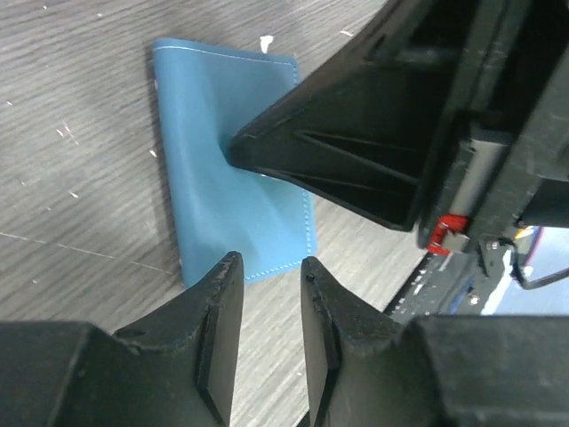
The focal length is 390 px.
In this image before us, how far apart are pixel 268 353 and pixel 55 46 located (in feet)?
0.553

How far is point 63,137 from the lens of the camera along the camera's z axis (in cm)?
13.5

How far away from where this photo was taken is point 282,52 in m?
0.200

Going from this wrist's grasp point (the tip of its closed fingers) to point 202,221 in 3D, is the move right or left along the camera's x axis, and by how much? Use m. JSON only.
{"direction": "left", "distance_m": 0.029}

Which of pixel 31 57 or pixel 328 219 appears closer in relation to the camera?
pixel 31 57

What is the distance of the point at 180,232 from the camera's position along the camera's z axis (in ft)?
0.529

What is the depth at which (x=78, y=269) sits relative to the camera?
141mm

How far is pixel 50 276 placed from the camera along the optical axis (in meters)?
0.134

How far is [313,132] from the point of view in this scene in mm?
142

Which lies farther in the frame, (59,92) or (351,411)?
(59,92)

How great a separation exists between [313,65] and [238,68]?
0.204 feet

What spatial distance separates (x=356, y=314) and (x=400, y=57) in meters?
0.069

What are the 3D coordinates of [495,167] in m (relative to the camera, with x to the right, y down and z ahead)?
(0.058, -0.013, 0.106)

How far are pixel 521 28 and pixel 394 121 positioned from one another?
45 millimetres

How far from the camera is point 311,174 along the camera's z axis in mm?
156

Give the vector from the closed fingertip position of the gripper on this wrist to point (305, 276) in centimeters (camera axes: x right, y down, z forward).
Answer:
(1.2, 0.0, -3.1)

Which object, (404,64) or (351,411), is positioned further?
(404,64)

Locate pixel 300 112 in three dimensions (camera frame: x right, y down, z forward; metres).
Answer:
(0.005, -0.035, 0.136)

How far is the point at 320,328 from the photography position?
7.9 centimetres

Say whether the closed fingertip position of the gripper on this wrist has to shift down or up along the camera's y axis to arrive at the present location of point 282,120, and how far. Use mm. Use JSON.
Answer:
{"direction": "up", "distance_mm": 53}

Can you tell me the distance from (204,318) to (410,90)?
0.090 m

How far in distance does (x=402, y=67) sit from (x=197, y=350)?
9.0 cm

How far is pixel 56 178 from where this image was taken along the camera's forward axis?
13.4 cm

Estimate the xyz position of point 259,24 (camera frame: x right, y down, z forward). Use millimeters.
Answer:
(-13, -93, 190)

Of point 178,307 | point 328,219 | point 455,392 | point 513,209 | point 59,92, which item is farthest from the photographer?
point 328,219

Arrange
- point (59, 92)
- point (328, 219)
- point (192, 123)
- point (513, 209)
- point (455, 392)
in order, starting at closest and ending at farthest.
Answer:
point (455, 392) < point (513, 209) < point (59, 92) < point (192, 123) < point (328, 219)

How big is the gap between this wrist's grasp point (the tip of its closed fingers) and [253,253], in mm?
33
